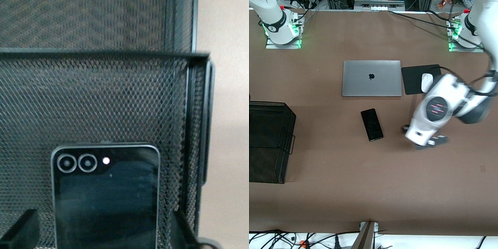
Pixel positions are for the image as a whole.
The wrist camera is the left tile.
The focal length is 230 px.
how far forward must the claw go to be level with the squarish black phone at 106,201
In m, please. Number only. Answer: 0.02
